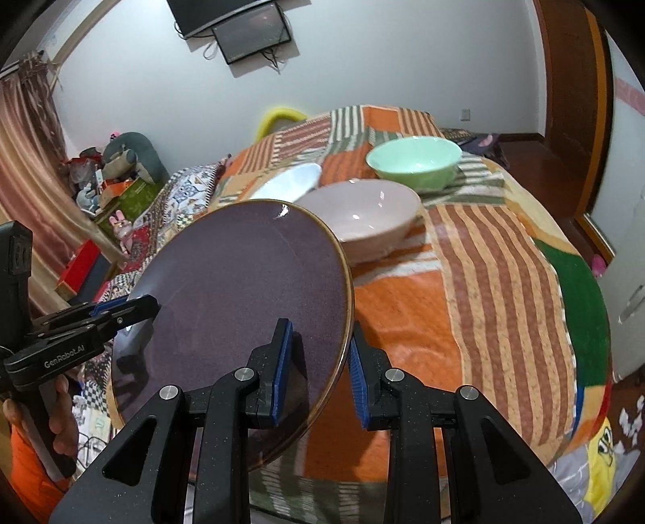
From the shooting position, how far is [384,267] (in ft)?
0.785

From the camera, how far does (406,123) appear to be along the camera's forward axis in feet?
1.982

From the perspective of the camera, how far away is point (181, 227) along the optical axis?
2.269ft

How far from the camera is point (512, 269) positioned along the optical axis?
18.3 centimetres

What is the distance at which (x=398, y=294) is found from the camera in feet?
0.706

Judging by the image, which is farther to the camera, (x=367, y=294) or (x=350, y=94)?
(x=350, y=94)

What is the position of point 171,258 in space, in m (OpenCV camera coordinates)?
(-0.124, -0.009, 0.189)

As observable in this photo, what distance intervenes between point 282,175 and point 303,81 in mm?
1214

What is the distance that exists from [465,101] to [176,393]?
6.552ft

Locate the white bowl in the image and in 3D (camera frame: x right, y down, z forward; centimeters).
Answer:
(298,180), at (-2.9, -15.4, 42.1)

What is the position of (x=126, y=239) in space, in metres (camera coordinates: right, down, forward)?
(-0.844, -0.130, 0.879)

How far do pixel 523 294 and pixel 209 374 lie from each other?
0.869 ft

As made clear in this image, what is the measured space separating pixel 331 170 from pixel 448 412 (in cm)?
45.8

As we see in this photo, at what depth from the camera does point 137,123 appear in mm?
1212

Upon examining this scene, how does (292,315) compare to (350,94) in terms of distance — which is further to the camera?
(350,94)

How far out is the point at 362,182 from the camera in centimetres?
31.5

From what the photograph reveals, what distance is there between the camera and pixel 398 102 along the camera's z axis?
1.285 meters
